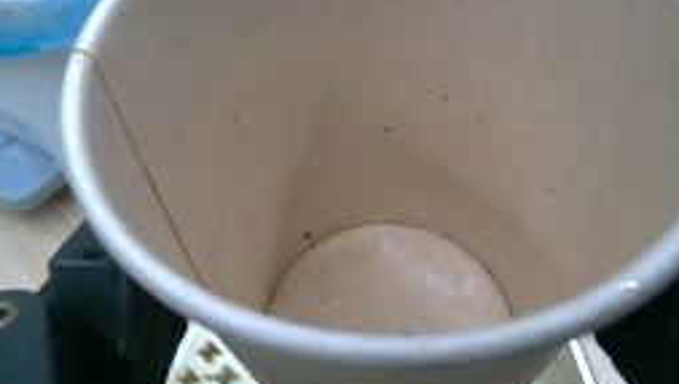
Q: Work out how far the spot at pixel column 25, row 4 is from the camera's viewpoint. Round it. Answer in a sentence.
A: The distance from the camera to the spot at pixel column 25, row 4 is 24 centimetres.
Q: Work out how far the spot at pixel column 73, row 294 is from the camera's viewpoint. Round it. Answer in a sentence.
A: The distance from the camera to the spot at pixel column 73, row 294 is 7 centimetres.
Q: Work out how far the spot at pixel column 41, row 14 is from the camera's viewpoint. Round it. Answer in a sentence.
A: The distance from the camera to the spot at pixel column 41, row 14 is 24 centimetres.
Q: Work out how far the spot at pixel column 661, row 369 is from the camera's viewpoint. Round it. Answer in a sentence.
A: The distance from the camera to the spot at pixel column 661, row 369 is 8 centimetres.
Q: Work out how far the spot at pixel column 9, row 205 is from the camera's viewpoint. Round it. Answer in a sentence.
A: The distance from the camera to the spot at pixel column 9, row 205 is 34 centimetres.
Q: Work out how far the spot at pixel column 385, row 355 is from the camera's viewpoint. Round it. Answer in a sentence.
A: The distance from the camera to the spot at pixel column 385, row 355 is 5 centimetres.
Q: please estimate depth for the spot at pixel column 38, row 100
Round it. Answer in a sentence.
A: The depth of the spot at pixel column 38, row 100 is 30 centimetres.
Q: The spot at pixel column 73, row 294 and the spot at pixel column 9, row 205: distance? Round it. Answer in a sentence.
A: The vector from the spot at pixel column 73, row 294 to the spot at pixel column 9, row 205 has a length of 32 centimetres.
